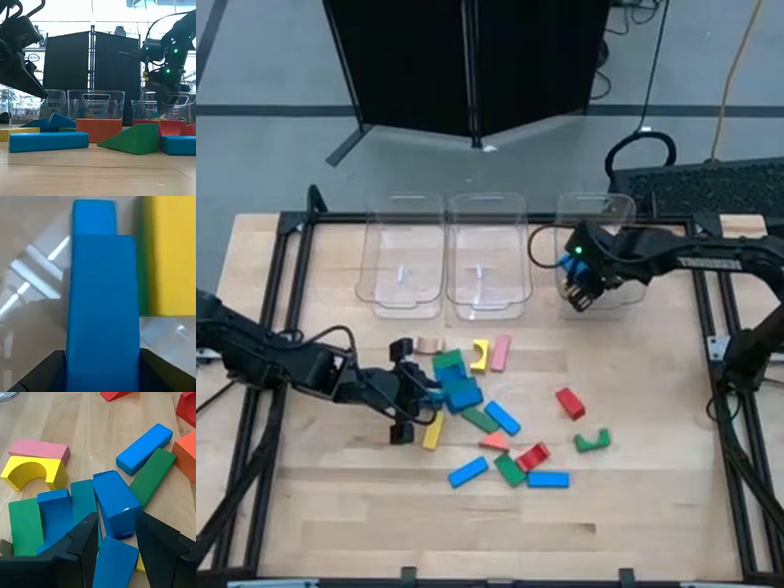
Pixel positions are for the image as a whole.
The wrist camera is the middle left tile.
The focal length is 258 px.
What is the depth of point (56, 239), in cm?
16.0
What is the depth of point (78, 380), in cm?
9.2
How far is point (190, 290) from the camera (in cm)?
13.7
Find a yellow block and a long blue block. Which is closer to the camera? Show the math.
Yellow block: pixel (174, 243), depth ~ 13.7 cm
Long blue block: pixel (103, 330), depth ~ 9.9 cm
Compare the depths: 9.9 < 13.7
Closer: long blue block
